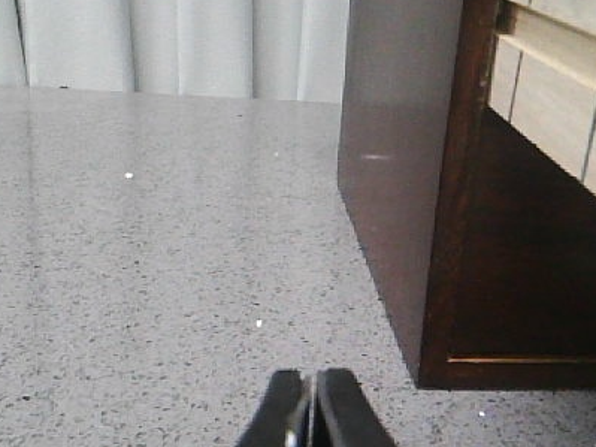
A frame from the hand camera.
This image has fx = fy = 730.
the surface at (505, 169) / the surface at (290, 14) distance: 0.509 meters
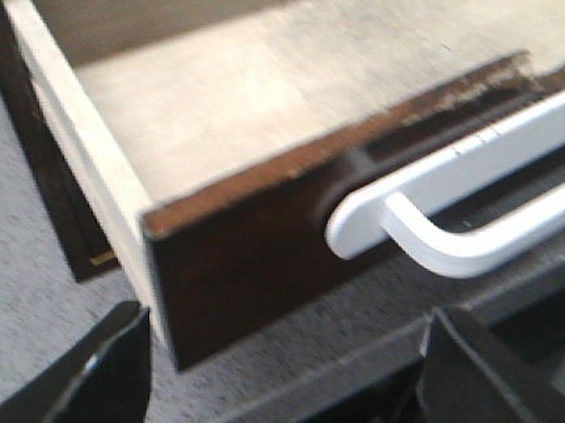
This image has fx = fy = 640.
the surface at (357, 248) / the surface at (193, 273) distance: 0.059 meters
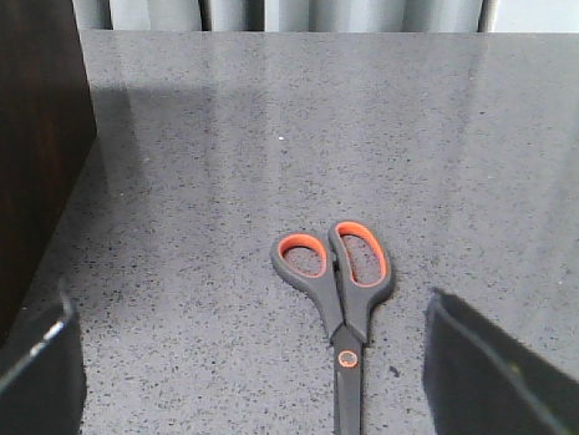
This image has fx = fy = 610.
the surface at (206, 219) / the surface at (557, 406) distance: 0.377 meters
